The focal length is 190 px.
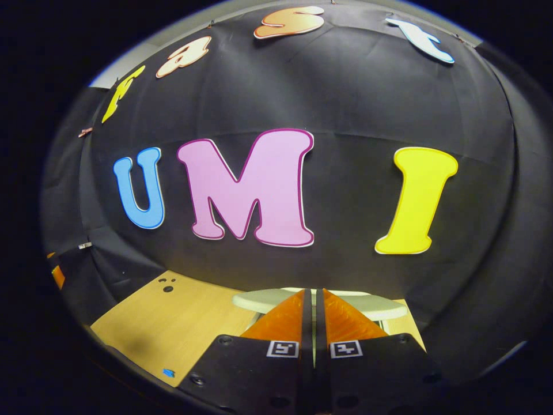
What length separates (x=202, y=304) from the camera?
0.575m

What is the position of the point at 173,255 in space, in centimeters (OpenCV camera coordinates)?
(-42.0, 20.2, 62.9)

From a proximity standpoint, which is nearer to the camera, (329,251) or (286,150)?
(286,150)

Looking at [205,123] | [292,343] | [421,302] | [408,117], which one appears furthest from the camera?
[421,302]

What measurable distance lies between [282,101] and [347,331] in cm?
40.6

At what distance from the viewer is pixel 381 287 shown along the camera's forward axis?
0.436 meters

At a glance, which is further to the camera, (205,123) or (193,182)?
(193,182)

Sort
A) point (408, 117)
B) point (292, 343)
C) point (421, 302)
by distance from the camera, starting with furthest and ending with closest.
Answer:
point (421, 302), point (408, 117), point (292, 343)

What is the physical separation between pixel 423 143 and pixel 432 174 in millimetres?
79

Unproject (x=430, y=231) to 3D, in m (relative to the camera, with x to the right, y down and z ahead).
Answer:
(0.359, 0.063, 0.324)

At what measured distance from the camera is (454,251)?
319 millimetres

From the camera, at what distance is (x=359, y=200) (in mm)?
351

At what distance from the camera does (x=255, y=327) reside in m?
0.084

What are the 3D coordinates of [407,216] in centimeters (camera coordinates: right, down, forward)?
(28.2, 2.1, 32.9)

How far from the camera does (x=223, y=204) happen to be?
439mm

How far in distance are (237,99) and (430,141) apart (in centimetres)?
42.5

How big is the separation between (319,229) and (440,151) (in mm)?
340

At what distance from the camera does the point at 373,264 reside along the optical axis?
40.3 centimetres

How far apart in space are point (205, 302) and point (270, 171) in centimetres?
59.4

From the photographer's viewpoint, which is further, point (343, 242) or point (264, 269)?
point (264, 269)

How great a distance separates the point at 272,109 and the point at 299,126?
0.072 metres

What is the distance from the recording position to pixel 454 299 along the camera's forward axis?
0.345m

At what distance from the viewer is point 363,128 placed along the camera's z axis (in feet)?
0.972
